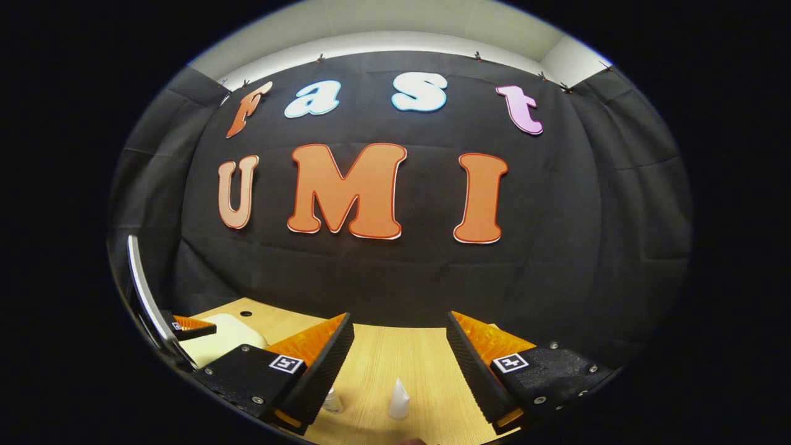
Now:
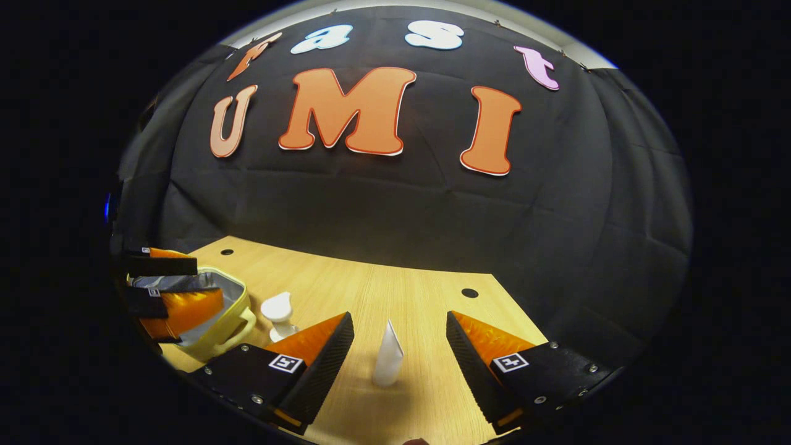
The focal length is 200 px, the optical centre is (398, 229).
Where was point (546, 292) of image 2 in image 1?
[550, 330]
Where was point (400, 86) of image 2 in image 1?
[392, 166]
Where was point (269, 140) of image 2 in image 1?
[278, 220]
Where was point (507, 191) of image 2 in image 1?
[500, 254]
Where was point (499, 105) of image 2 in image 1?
[486, 171]
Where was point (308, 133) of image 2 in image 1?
[314, 217]
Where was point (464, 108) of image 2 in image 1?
[453, 180]
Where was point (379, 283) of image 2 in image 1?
[390, 346]
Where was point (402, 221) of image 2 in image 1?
[407, 292]
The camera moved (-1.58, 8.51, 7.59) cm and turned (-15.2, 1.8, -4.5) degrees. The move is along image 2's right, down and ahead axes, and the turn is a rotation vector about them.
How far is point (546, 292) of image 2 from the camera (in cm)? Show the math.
Same point in image 1: (550, 330)
Lens distortion: too large to triangulate
Estimated depth ≈ 65.8 cm
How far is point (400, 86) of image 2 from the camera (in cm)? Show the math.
Same point in image 1: (392, 166)
Lens distortion: too large to triangulate
Estimated depth ≈ 38.9 cm
